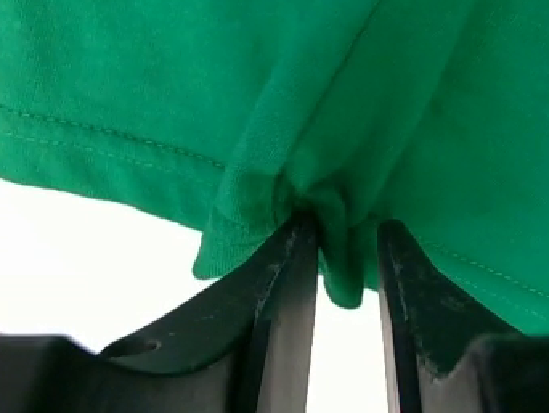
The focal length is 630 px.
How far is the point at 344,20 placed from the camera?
0.428ft

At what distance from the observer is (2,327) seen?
0.760ft

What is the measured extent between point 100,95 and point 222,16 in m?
0.04

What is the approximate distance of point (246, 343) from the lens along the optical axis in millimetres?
93

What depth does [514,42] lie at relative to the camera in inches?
4.82

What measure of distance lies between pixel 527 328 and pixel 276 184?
85 mm

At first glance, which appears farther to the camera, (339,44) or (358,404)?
(358,404)

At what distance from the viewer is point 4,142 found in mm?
173

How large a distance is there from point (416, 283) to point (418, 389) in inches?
0.81

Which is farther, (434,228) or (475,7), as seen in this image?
(434,228)

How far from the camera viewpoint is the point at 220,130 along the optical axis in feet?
0.51

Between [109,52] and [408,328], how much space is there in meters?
0.10

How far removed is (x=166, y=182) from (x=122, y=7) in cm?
4.5

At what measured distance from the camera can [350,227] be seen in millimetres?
162

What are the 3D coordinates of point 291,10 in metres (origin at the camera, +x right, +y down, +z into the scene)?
(0.004, -0.043, 0.135)

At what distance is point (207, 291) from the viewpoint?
0.10 metres

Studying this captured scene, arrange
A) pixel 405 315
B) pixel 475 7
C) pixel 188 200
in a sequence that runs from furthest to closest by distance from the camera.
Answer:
pixel 188 200
pixel 475 7
pixel 405 315

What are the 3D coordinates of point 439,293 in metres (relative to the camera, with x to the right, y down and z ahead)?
(0.026, 0.013, 0.096)

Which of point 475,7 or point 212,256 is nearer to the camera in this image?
point 475,7

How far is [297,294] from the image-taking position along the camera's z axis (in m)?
0.13

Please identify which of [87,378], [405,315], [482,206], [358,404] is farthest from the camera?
[358,404]

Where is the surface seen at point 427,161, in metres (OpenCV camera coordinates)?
(0.036, -0.011, 0.145)
